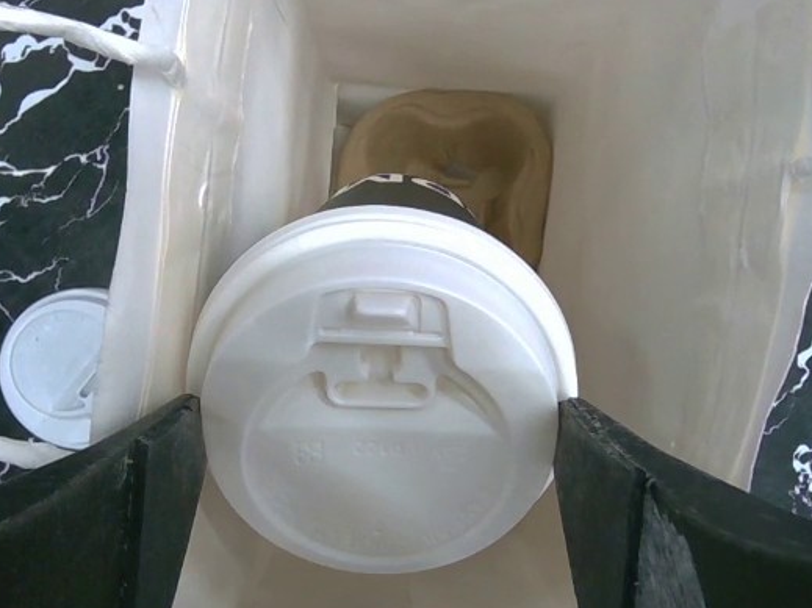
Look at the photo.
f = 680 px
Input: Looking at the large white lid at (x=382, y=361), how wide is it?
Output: about 3.2in
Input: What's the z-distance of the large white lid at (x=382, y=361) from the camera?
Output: about 5.4in
